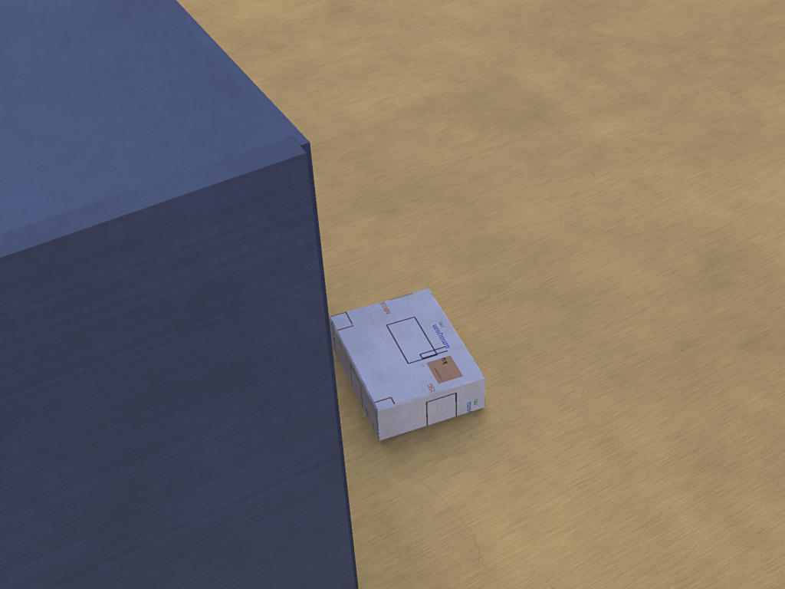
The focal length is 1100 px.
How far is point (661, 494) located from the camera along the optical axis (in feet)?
1.626

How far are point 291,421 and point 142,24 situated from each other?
0.144m

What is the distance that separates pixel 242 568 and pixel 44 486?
0.322ft

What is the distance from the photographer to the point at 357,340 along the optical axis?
1.797ft

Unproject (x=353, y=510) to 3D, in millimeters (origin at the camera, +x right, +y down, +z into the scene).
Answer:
(-18, 98, 496)

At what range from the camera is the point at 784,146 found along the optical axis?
2.284ft

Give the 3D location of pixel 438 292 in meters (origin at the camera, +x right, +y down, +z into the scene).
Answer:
(0.025, -0.001, 0.605)

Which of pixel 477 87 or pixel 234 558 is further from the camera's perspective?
pixel 477 87

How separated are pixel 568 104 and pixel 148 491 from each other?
47.7cm

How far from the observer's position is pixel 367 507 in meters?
0.497

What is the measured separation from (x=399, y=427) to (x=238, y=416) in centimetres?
17.8

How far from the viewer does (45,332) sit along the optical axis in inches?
11.77

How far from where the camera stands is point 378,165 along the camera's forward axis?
700mm

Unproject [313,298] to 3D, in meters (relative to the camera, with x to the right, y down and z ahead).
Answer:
(-0.025, 0.001, 0.343)

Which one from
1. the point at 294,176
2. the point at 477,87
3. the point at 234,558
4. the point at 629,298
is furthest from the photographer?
the point at 477,87

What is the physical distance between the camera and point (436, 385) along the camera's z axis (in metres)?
0.522

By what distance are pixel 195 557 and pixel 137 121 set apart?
6.17 inches

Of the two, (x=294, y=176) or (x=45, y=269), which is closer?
(x=45, y=269)

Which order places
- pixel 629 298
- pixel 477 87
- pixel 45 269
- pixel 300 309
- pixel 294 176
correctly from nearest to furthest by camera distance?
pixel 45 269 → pixel 294 176 → pixel 300 309 → pixel 629 298 → pixel 477 87

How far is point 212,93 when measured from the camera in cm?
33.6

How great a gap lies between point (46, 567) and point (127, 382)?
0.245ft

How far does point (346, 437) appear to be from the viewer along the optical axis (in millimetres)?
529
